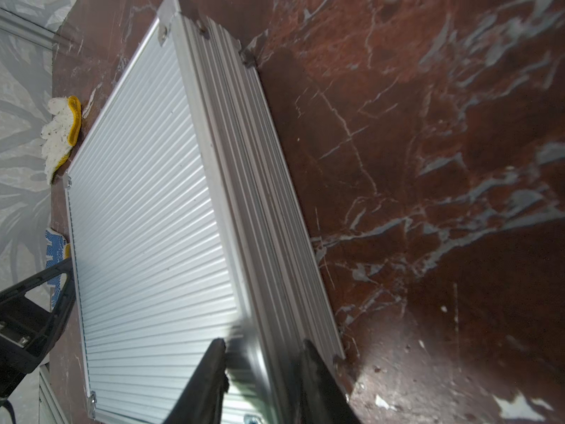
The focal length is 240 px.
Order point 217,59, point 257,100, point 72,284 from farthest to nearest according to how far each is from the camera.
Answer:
point 72,284 → point 257,100 → point 217,59

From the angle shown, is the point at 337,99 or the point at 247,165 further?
the point at 337,99

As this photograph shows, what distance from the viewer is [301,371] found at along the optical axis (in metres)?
0.082

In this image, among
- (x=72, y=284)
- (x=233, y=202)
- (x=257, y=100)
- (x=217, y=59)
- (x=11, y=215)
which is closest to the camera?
(x=233, y=202)

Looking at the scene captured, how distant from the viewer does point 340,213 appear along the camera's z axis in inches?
5.36

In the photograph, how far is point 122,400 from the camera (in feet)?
0.480

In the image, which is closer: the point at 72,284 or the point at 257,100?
the point at 257,100

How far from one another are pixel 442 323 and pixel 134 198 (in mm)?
172

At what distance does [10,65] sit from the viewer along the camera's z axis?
455 millimetres

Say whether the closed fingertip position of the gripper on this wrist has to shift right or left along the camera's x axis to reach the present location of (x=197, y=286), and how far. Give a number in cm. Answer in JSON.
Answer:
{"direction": "left", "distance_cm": 3.0}

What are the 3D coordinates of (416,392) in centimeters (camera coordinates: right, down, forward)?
(6.1, 7.8, 11.7)

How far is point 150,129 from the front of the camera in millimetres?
129

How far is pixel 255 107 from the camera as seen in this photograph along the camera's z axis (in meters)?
0.135

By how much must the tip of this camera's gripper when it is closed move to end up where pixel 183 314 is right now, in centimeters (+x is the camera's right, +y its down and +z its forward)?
(-3.9, -0.5, 1.7)

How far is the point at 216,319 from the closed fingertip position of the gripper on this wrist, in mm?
21

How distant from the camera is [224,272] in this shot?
0.098 metres

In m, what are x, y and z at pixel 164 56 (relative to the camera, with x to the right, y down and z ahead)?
(-0.064, -0.078, 0.122)

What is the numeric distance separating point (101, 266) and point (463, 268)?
0.221m

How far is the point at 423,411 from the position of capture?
11.6 centimetres

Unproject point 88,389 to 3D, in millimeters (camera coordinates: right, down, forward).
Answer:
(-160, 136, 179)

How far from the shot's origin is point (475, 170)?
10.7 cm

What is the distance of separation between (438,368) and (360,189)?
0.083 metres

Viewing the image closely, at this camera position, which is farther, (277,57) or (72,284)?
(72,284)

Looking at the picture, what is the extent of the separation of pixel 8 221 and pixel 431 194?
758 mm

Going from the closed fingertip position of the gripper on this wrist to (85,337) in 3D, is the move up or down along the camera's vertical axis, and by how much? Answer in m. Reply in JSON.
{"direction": "down", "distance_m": 0.047}

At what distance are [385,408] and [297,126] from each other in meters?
0.149

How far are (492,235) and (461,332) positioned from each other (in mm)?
40
